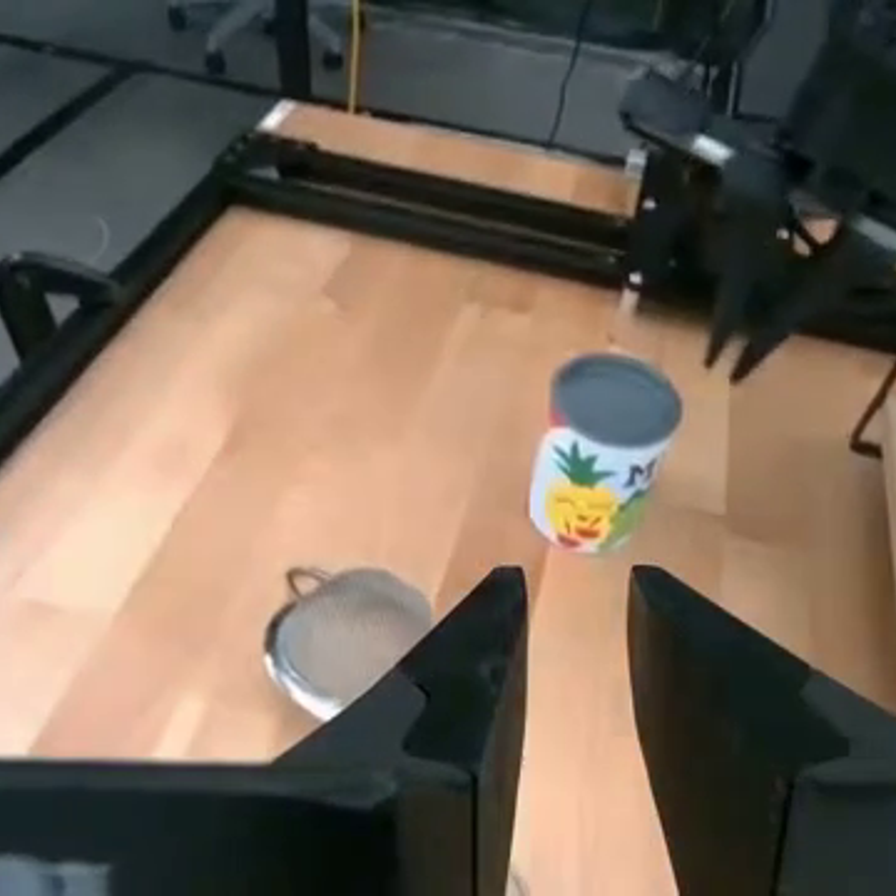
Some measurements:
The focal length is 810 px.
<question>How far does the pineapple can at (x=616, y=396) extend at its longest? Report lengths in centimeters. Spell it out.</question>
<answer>ten centimetres</answer>
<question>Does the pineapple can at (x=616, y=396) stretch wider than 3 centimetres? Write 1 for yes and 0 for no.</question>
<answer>1</answer>
